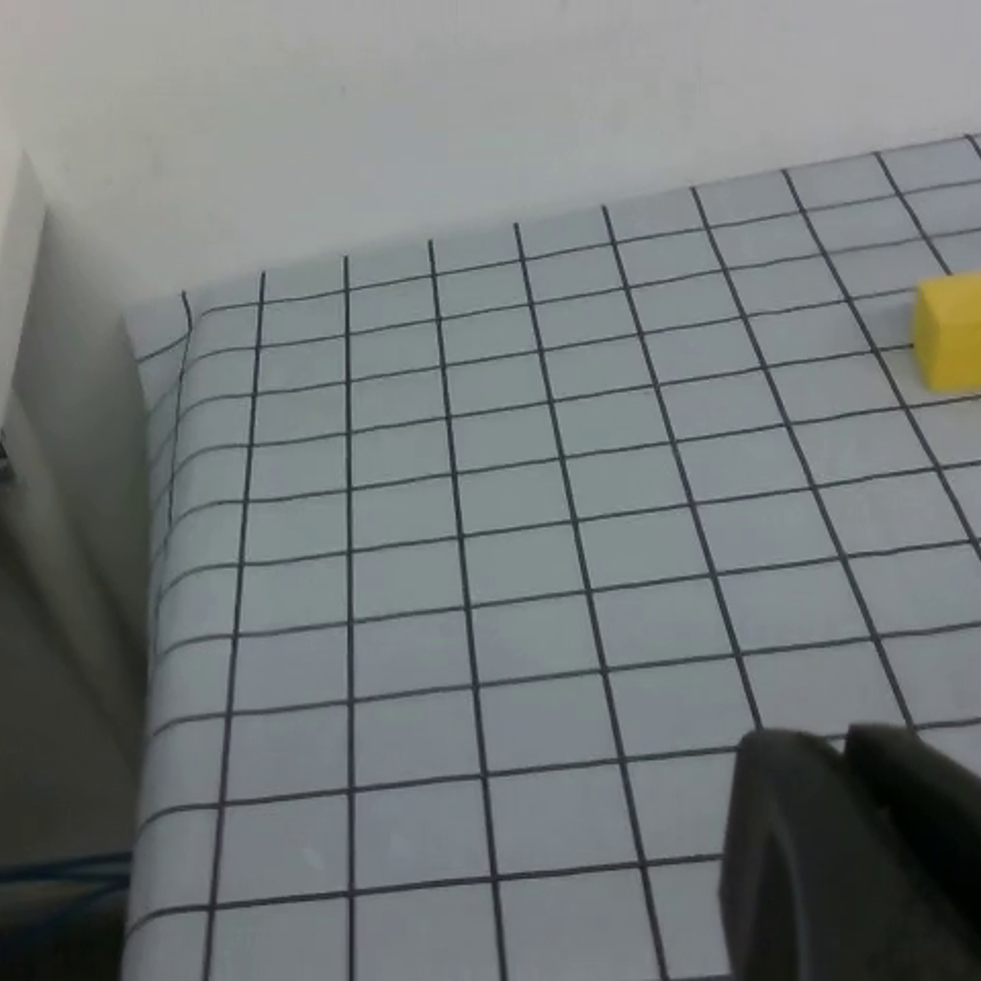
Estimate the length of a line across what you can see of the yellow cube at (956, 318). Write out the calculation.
Physical size ~ 5.2 cm
Edges: (956, 274), (956, 393)
Apparent size = 393 - 274 = 119 px
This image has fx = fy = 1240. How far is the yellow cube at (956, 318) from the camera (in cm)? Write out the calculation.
Depth = focal length * physical size / apparent size = 1240 * 5.2 / 119 = 54.2 cm
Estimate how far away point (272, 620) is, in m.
0.529
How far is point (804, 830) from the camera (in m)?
0.092
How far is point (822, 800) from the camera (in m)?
0.096
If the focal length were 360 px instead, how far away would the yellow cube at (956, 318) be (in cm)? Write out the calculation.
Depth = focal length * physical size / apparent size = 360 * 5.2 / 119 = 15.7 cm
